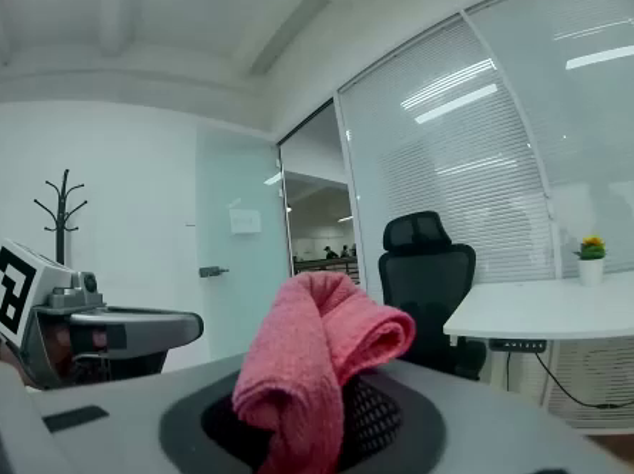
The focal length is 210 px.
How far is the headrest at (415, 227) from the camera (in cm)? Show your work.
Physical span ≈ 18.2 cm
Edges: (414, 213), (418, 249)
Span in the image = √((418 - 414)² + (249 - 213)²) = 36 px
Distance from the camera = focal length × physical span / span in the image = 210 × 18.2 / 36 = 106.2 cm
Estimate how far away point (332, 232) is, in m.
3.036
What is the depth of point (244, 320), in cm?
176.1
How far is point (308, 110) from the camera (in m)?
1.787
